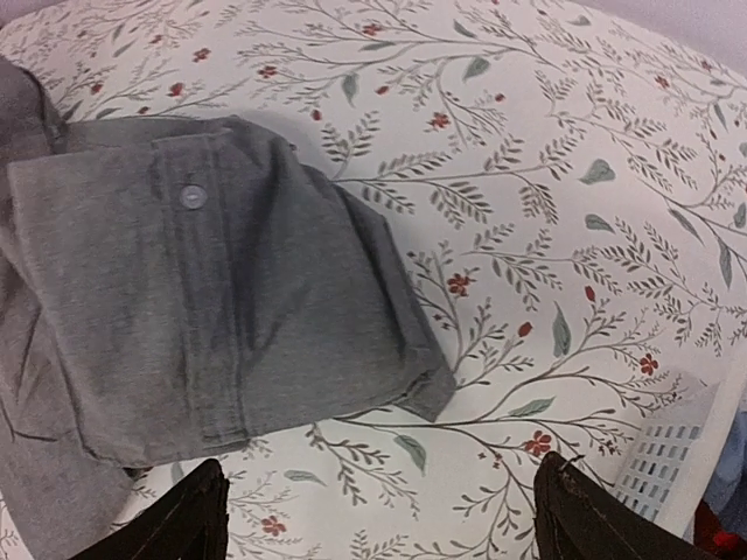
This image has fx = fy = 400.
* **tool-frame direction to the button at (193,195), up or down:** Up.
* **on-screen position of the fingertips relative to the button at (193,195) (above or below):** Below.
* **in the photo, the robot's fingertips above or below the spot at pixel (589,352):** Below.
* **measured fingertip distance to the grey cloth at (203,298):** 13.0 cm.
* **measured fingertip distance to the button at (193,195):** 15.4 cm.
